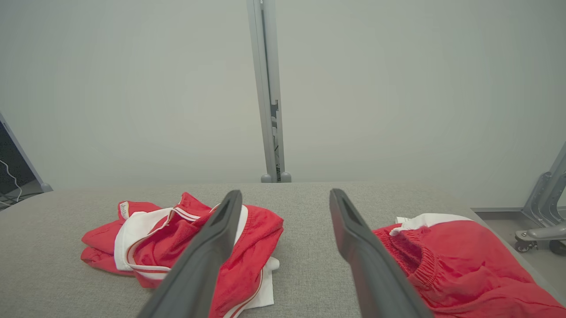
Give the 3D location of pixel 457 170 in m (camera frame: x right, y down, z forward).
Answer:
(0.619, -0.023, 0.752)

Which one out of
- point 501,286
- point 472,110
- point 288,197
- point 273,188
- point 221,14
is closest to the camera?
point 501,286

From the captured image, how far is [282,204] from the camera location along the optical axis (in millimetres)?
414

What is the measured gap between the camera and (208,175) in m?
0.830

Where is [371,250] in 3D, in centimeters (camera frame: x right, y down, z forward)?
(3.0, 2.5, 7.2)

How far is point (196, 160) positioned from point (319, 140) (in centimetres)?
45.3

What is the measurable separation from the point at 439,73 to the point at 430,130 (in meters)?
0.171

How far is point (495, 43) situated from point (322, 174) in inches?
24.26

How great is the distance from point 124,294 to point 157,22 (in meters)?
0.689

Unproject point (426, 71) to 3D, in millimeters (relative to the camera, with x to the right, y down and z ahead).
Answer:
(418, -305, 618)

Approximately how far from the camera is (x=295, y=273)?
0.905 feet

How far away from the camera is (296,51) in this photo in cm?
62.1

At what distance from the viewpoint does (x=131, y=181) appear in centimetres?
86.4

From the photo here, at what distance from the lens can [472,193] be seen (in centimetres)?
79.1

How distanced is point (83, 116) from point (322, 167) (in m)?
0.862

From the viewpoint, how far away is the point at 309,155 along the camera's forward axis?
2.538ft

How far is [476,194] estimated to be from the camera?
79.2 centimetres

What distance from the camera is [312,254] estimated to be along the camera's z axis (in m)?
0.301

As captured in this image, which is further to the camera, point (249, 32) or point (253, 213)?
point (249, 32)

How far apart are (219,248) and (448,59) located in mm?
800

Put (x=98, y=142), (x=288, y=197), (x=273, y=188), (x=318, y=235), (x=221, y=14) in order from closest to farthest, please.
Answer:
(x=318, y=235), (x=288, y=197), (x=273, y=188), (x=221, y=14), (x=98, y=142)

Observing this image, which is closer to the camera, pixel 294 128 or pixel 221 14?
pixel 221 14

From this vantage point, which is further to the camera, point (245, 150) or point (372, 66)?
point (245, 150)
